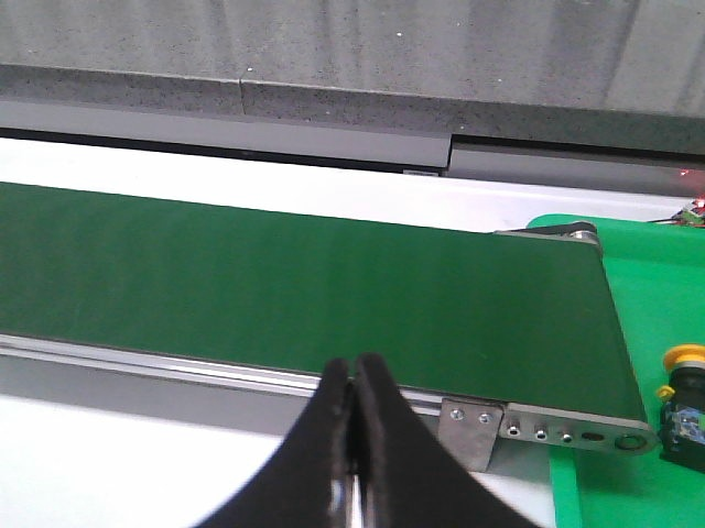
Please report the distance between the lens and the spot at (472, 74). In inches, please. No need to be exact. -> It's about 22 inches away.
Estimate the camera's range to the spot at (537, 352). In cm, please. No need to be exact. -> The camera is 33 centimetres from the spot at (537, 352).
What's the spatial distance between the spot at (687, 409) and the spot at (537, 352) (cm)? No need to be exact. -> Roughly 11 centimetres.
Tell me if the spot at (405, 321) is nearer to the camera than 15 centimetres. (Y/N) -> N
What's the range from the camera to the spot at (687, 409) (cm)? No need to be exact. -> About 34 centimetres.
